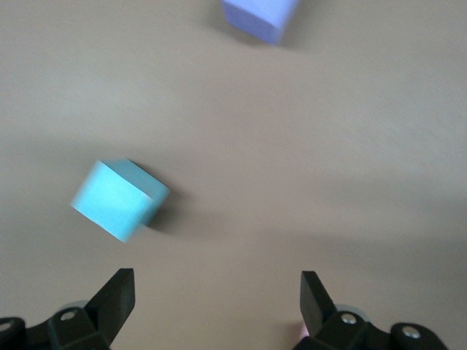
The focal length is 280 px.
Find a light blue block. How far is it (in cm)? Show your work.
Position in the image: (119, 197)
Endpoints: (99, 225), (139, 167)
Size in pixels = sqrt((139 - 99)^2 + (225 - 167)^2) = 70 px
True size: about 7.7 cm
Distance = focal length * true size / size in pixels = 280 * 7.7 / 70 = 30.8 cm
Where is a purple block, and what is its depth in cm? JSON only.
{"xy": [265, 18], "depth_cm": 25.6}
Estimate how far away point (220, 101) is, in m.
0.323
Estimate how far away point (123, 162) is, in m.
0.318
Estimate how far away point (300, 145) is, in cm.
32.4
